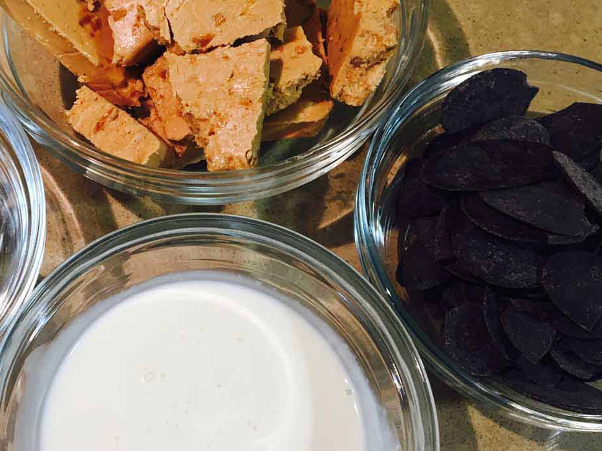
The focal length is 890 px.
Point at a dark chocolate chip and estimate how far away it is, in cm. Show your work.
Pixel: (489, 165)
Opposite edges: (423, 172), (552, 160)
Span in the image = √((552 − 423)² + (172 − 160)²) = 130 px
Physical span ≈ 3.1 cm
Depth = focal length × physical span ÷ span in the image = 890 × 3.1 ÷ 130 = 21.2 cm
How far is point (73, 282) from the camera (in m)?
0.232
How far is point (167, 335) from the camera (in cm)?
22.4
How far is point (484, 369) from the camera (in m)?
0.217
